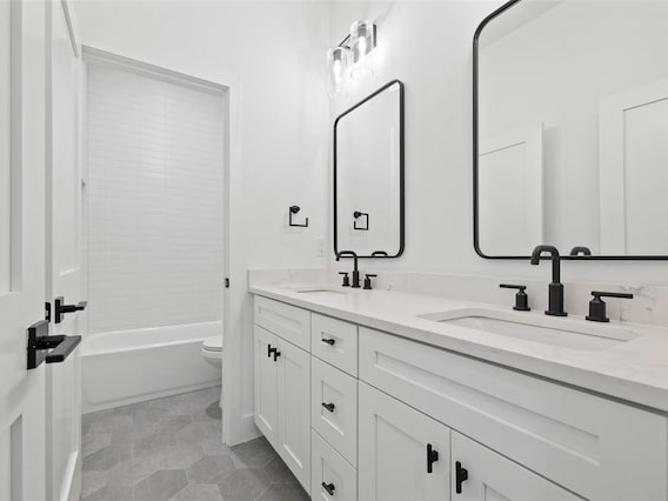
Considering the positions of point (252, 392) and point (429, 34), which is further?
point (252, 392)

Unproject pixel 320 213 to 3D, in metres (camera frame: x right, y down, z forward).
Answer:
(-0.09, -0.24, 2.27)

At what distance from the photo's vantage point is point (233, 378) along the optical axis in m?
1.94

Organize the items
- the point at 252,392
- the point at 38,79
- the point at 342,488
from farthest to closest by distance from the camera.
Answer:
the point at 252,392 → the point at 342,488 → the point at 38,79

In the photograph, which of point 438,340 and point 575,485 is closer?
point 575,485

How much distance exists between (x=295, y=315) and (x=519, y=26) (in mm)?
1376

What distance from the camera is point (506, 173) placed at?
129cm

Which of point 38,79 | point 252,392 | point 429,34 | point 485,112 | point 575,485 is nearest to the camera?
point 575,485

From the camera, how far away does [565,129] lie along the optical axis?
1112 millimetres

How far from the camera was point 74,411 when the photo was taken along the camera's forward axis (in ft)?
4.32

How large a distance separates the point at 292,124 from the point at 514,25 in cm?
128

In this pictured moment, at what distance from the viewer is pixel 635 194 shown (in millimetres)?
966

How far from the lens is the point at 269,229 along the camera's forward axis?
2.08m

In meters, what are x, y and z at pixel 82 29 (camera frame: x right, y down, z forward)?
(-1.15, -1.01, 1.58)

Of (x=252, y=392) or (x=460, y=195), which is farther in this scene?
(x=252, y=392)

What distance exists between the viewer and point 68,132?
114cm

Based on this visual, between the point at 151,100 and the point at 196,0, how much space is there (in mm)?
1623

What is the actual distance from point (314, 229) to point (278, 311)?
0.75 metres

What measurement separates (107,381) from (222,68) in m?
2.15

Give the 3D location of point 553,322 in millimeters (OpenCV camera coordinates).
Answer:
(628, 207, 1000)

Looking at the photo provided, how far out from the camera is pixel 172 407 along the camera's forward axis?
236cm

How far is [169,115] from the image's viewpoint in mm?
3284

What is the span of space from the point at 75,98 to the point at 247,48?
3.44ft
